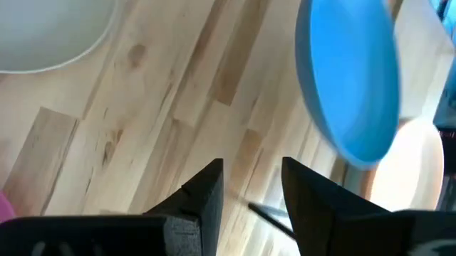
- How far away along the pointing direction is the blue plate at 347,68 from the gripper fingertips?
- That'd be 16.7 cm.
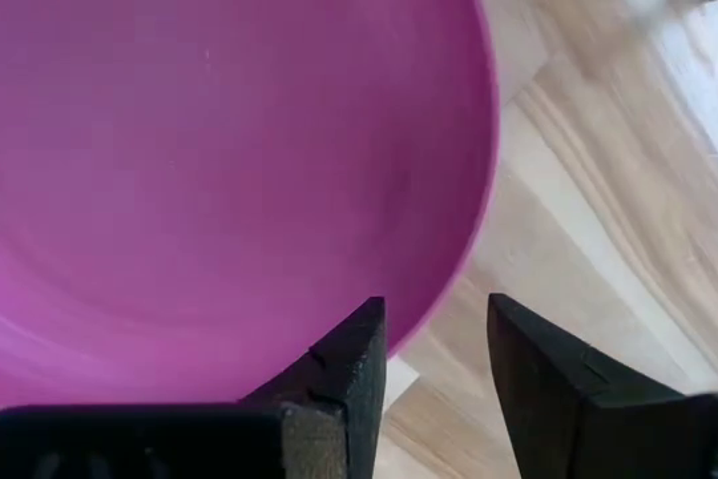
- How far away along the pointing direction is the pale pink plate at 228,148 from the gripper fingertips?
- That'd be 5.4 cm.
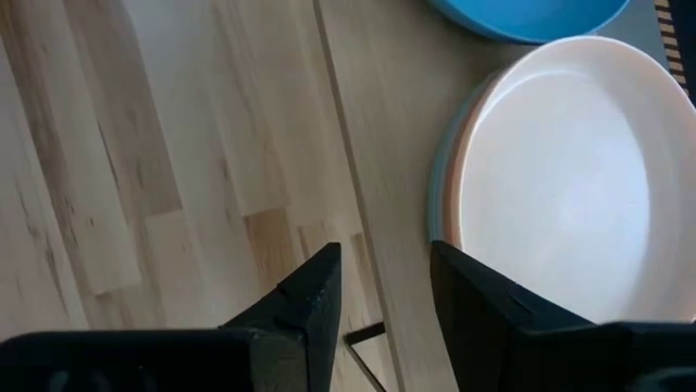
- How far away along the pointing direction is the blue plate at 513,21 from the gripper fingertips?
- That'd be 13.2 cm.
